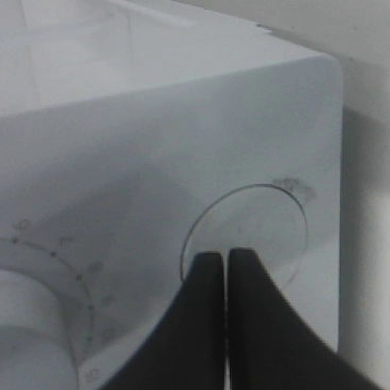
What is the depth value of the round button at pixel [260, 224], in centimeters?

13.0 cm

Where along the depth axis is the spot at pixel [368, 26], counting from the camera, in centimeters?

13.6 cm

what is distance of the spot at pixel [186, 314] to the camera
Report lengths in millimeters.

90 mm

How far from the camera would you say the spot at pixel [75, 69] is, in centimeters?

12.4 cm

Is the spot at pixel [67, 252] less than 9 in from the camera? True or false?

True

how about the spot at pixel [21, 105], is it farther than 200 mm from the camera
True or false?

False

